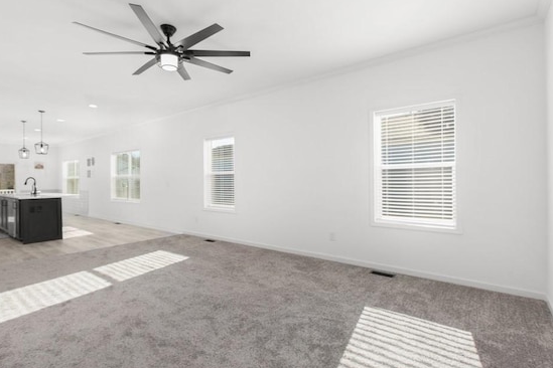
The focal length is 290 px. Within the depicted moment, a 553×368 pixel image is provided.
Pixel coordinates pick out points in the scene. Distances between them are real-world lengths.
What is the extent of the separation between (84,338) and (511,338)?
3157mm

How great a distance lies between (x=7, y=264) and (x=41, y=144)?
334cm

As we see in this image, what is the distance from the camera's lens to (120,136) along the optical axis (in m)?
8.06

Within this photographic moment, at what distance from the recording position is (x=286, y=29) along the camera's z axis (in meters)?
3.08

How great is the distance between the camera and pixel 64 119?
6887 millimetres

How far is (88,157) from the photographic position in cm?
939

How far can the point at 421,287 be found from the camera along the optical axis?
324cm

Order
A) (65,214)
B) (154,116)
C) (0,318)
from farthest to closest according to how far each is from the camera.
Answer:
1. (65,214)
2. (154,116)
3. (0,318)

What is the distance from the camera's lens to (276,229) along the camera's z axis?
4.91 metres

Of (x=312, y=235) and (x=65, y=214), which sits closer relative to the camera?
(x=312, y=235)

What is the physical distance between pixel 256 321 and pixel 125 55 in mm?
3429

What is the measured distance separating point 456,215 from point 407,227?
0.55 metres

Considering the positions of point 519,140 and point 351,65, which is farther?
point 351,65

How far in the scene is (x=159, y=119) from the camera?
274 inches

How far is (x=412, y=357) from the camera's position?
1.98 metres

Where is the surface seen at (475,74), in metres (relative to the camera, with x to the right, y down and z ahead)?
(2.14, -1.18, 3.21)

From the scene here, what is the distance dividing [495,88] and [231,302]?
136 inches

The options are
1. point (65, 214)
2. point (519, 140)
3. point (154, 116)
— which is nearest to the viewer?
point (519, 140)

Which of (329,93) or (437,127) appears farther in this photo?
(329,93)

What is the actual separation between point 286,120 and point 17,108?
5532mm

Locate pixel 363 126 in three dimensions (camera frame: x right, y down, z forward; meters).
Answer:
(1.16, -0.78, 3.98)

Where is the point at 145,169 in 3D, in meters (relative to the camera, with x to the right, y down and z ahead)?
(-3.33, -0.37, 7.33)

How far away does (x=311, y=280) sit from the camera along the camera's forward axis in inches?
137
